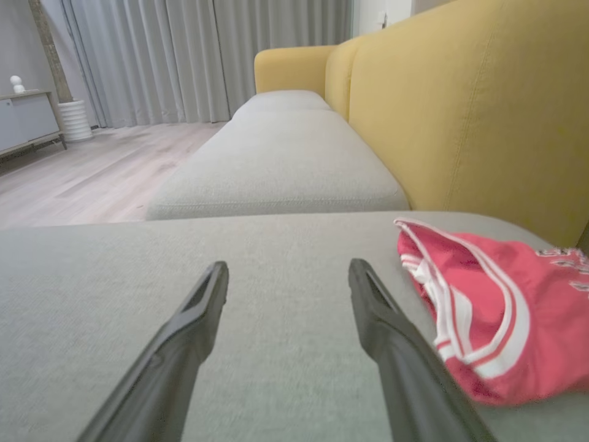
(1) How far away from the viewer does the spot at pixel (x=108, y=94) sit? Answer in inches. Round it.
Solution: ~136 in
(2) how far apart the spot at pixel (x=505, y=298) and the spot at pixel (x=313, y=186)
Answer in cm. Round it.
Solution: ~42 cm
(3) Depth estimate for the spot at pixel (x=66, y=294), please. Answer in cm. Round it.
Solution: ~28 cm
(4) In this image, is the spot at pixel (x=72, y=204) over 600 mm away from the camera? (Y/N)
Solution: Y
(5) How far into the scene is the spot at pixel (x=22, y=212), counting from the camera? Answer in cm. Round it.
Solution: ~144 cm
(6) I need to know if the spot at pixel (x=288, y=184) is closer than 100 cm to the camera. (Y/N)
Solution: Y
